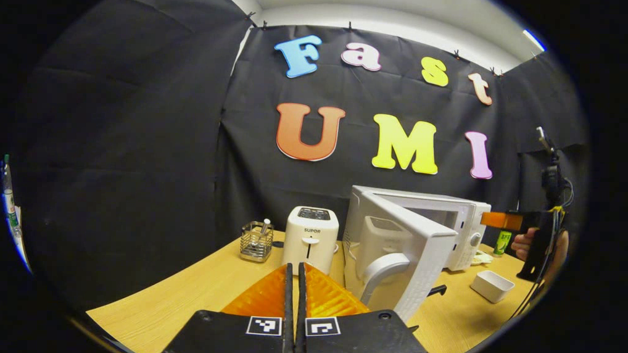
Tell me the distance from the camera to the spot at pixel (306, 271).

4.9 inches.

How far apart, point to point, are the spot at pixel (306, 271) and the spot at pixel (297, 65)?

42.7 inches.

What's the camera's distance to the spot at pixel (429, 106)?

34.2 inches.

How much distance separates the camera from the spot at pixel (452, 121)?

33.4 inches.

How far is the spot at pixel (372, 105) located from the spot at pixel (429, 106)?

13.2 inches.

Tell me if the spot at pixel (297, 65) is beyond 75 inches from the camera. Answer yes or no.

No.

